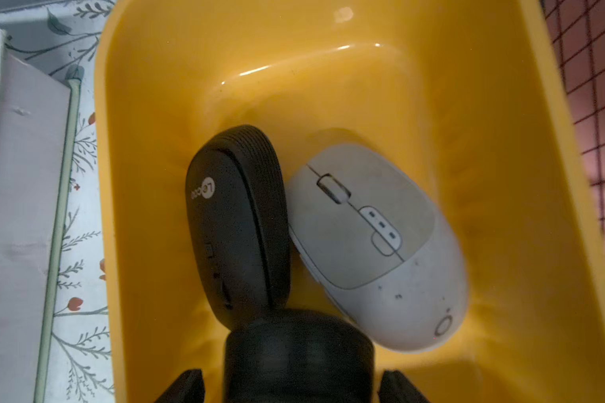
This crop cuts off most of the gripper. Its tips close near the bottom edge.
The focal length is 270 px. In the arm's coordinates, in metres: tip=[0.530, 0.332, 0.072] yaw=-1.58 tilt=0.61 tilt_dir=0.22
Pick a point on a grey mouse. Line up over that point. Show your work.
Grey mouse: at (377, 246)
Going straight down, the gripper lands at: (310, 345)
Gap right in the picture: about 0.033 m
Gap up in the picture: about 0.047 m
Picture right, in the arm's axes = (cos(yaw), sin(yaw)) = (cos(-1.58), sin(-1.58)) = (-0.009, -1.000)
Picture up, in the arm's axes = (-sin(yaw), cos(yaw)) = (1.000, -0.009)
Move = gap right * picture right + gap up * picture up = 0.033 * (-0.009, -1.000) + 0.047 * (1.000, -0.009) = (0.047, -0.033) m
New position = tip + move = (0.530, 0.332) + (0.047, -0.033) = (0.577, 0.299) m
Distance to move = sqrt(0.047^2 + (-0.033)^2) = 0.057 m
Lined up to begin with (within 0.02 m)? 0.057 >= 0.02, so no
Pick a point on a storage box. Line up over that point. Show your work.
Storage box: at (501, 206)
Going straight down, the gripper lands at: (310, 345)
Gap right in the picture: about 0.085 m
Gap up in the picture: about 0.064 m
Picture right, in the arm's axes = (cos(yaw), sin(yaw)) = (cos(-1.58), sin(-1.58)) = (-0.009, -1.000)
Picture up, in the arm's axes = (-sin(yaw), cos(yaw)) = (1.000, -0.009)
Move = gap right * picture right + gap up * picture up = 0.085 * (-0.009, -1.000) + 0.064 * (1.000, -0.009) = (0.063, -0.086) m
New position = tip + move = (0.530, 0.332) + (0.063, -0.086) = (0.593, 0.246) m
Distance to move = sqrt(0.063^2 + (-0.086)^2) = 0.107 m
Lined up to begin with (within 0.02 m)? 0.107 >= 0.02, so no
